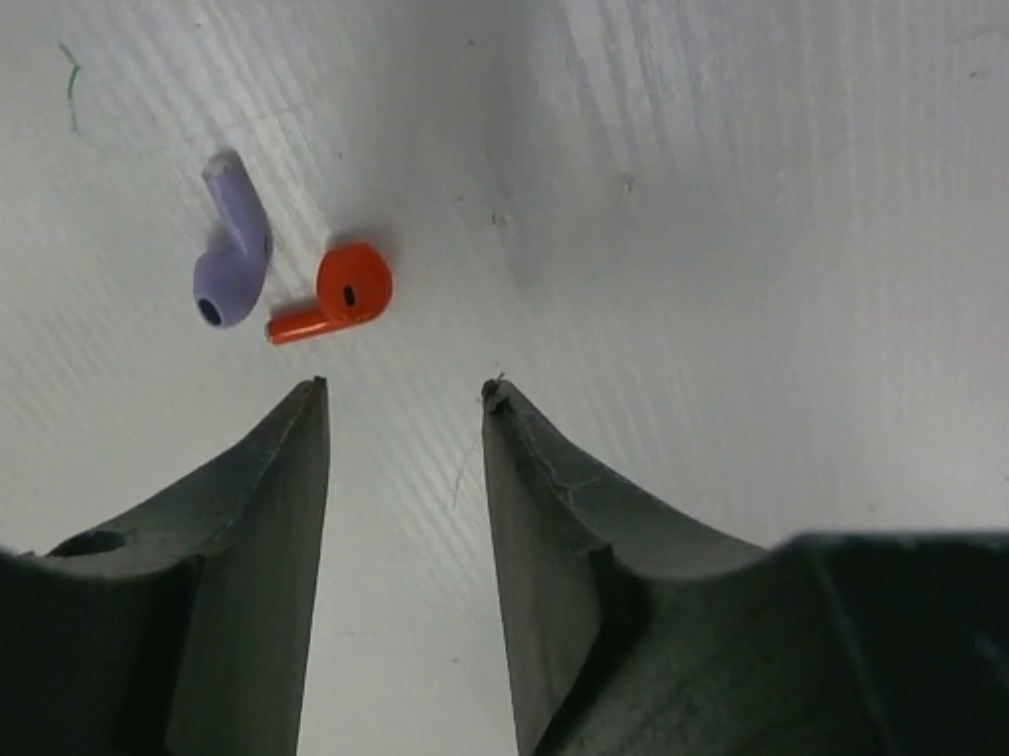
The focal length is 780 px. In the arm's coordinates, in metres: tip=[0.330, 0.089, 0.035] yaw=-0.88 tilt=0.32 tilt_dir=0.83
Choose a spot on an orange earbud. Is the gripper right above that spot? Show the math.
Orange earbud: pixel (347, 291)
Spot straight below the gripper: (411, 323)
Gap right in the image ≈ -0.012 m
Gap up in the image ≈ 0.012 m
Image right, in the arm's axes = (cos(yaw), sin(yaw)) = (cos(-0.88), sin(-0.88)) = (0.637, -0.771)
Image up, in the arm's axes = (-sin(yaw), cos(yaw)) = (0.771, 0.637)
Move = gap right * image right + gap up * image up = -0.012 * (0.637, -0.771) + 0.012 * (0.771, 0.637) = (0.002, 0.017) m
Target = tip + move = (0.330, 0.089) + (0.002, 0.017) = (0.332, 0.106) m
Distance to move = sqrt(0.002^2 + 0.017^2) = 0.017 m
Lined up (within 0.02 m)? 0.017 < 0.02, so yes
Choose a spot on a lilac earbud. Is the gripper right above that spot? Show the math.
Lilac earbud: pixel (231, 253)
Spot straight below the gripper: (411, 323)
Gap right in the image ≈ -0.035 m
Gap up in the image ≈ 0.020 m
Image right, in the arm's axes = (cos(yaw), sin(yaw)) = (cos(-0.88), sin(-0.88)) = (0.637, -0.771)
Image up, in the arm's axes = (-sin(yaw), cos(yaw)) = (0.771, 0.637)
Move = gap right * image right + gap up * image up = -0.035 * (0.637, -0.771) + 0.020 * (0.771, 0.637) = (-0.007, 0.040) m
Target = tip + move = (0.330, 0.089) + (-0.007, 0.040) = (0.323, 0.129) m
Distance to move = sqrt((-0.007)^2 + 0.040^2) = 0.041 m
Lined up (within 0.02 m)? 0.041 >= 0.02, so no
